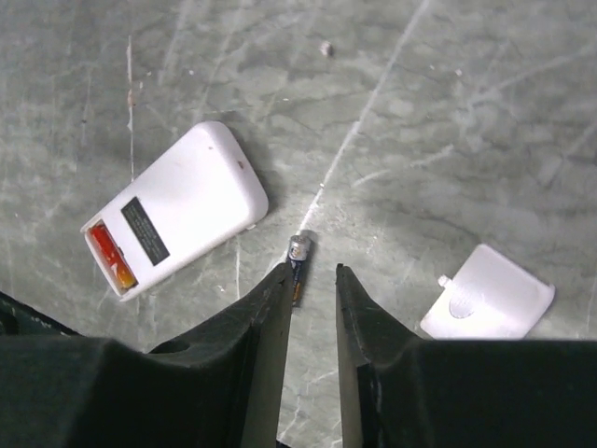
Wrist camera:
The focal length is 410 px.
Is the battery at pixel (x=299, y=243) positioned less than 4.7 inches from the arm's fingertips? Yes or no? Yes.
